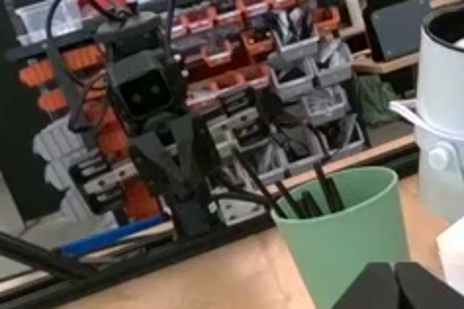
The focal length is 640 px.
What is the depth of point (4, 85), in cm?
359.2
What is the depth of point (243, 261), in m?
0.695
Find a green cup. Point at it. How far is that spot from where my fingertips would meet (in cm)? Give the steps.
Where the fingertips would meet: pixel (389, 288), depth ≈ 10.9 cm
Green cup: pixel (353, 237), depth ≈ 38.9 cm
Forward = object depth − fingertip depth = 38.9 − 10.9 = 28.0 cm
Right of the fingertips ≈ 0.5 cm
Down from the fingertips ≈ 1.7 cm
Distance = √(forward² + right² + down²) = √(28.0² + 0.5² + 1.7²) = 28.1 cm
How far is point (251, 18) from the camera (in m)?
2.231
